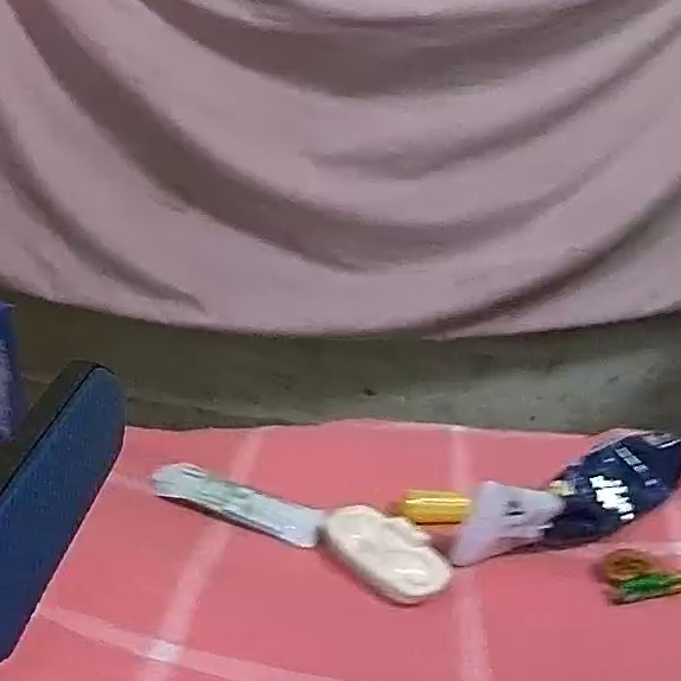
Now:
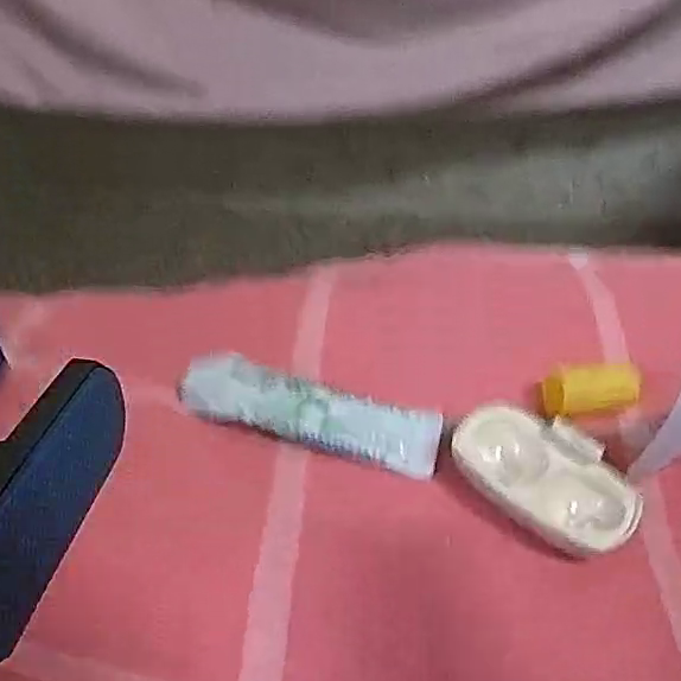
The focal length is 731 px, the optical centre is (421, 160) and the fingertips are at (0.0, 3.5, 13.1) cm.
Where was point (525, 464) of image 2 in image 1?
[373, 542]
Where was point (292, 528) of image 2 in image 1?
[209, 562]
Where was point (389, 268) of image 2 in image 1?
[312, 428]
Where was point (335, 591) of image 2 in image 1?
[231, 596]
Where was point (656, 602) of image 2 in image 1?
[453, 633]
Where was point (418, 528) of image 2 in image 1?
[295, 572]
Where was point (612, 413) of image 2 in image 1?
[451, 524]
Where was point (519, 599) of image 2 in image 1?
[356, 618]
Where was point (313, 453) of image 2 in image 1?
[233, 525]
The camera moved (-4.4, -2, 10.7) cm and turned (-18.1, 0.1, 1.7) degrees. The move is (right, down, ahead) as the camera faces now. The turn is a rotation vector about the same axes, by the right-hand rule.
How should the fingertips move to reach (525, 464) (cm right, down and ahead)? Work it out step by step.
Same point in image 1: (373, 542)
Lens distortion: too large to triangulate
Estimated depth ~ 18.0 cm
Right of the camera ~ 2.7 cm
Down from the camera ~ 8.0 cm
From the fingertips = (right, down, depth) - fingertips = (2.7, 8.0, 18.0) - (0.0, 3.5, 13.1) = (2.7, 4.5, 4.9) cm
Between the fingers? no
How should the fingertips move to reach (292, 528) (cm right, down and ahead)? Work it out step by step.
Same point in image 1: (209, 562)
Lens distortion: too large to triangulate
Estimated depth ~ 16.2 cm
Right of the camera ~ -3.2 cm
Down from the camera ~ 9.1 cm
From the fingertips = (right, down, depth) - fingertips = (-3.2, 9.1, 16.2) - (0.0, 3.5, 13.1) = (-3.2, 5.6, 3.1) cm
Between the fingers? no
